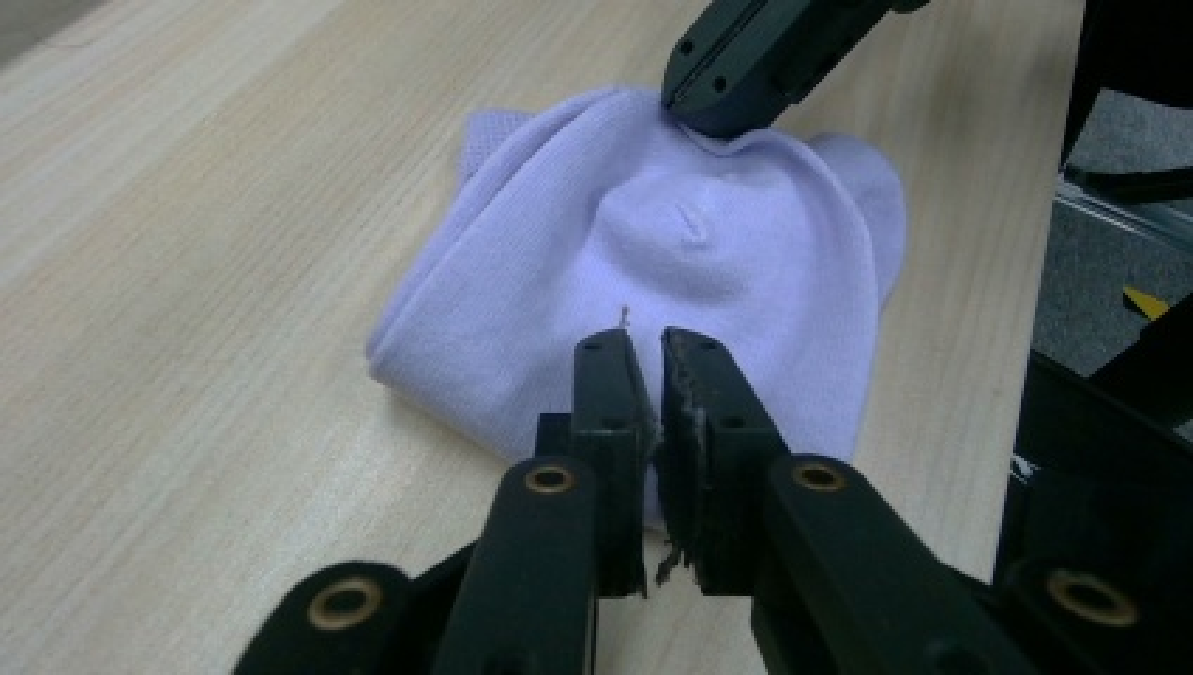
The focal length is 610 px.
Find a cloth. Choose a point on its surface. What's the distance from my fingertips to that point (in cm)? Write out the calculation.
Where the fingertips would meet: pixel (648, 378), depth ~ 11.4 cm
Cloth: pixel (634, 217), depth ~ 11.0 cm
Ahead = object depth - fingertip depth = 11.0 - 11.4 = -0.4 cm
Right of the fingertips ~ -0.3 cm
Down from the fingertips ~ -2.9 cm
Distance = sqrt(ahead**2 + right**2 + down**2) = sqrt((-0.4)**2 + (-0.3)**2 + (-2.9)**2) = 2.9 cm
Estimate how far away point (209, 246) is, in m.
0.125
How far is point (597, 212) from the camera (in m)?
0.112
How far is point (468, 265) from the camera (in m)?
0.097
